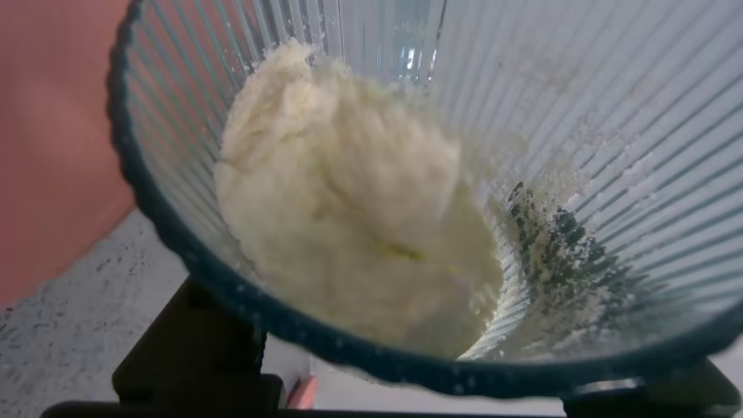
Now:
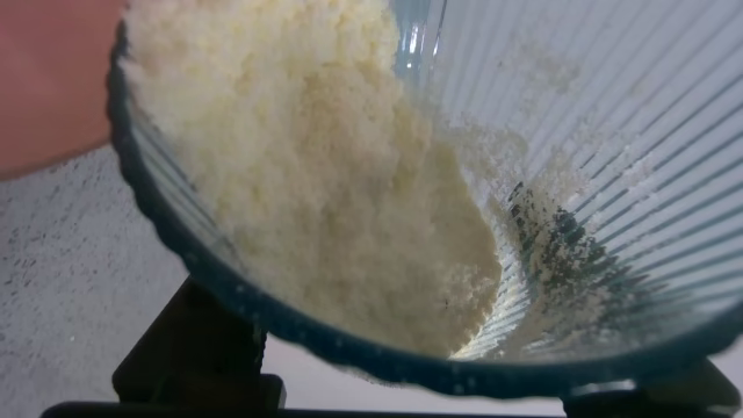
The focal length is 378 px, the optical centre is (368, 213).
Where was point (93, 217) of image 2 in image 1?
[146, 299]
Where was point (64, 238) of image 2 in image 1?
[123, 322]
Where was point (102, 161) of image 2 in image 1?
[141, 250]
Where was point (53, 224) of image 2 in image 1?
[110, 313]
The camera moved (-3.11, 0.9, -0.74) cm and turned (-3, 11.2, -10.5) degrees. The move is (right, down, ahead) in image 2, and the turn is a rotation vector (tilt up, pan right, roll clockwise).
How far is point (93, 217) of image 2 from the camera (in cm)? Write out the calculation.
Same point in image 1: (146, 299)
Lens distortion: small
With the camera's turn undone = (146, 299) rotated by (3, -11.2, 10.5) degrees = (22, 235)
Shift in x = 22 - 93 = -71 px
Pixels from centre = 22 - 368 = -346 px
Depth = (focal length * move right - pixels from centre * move ahead) / shift = (378 * (-3.11) - (-346) * (-0.74)) / (-71) = (-1175.58 - 256.04) / (-71) = -1431.62 / (-71) = 20.2 cm
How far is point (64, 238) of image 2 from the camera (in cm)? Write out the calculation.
Same point in image 1: (123, 322)
Lens distortion: small
With the camera's turn undone = (123, 322) rotated by (3, -11.2, 10.5) degrees = (-13, 257)
Shift in x = -13 - 64 = -77 px
Pixels from centre = -13 - 368 = -381 px
Depth = (focal length * move right - pixels from centre * move ahead) / shift = (378 * (-3.11) - (-381) * (-0.74)) / (-77) = (-1175.58 - 281.94) / (-77) = -1457.52 / (-77) = 18.9 cm
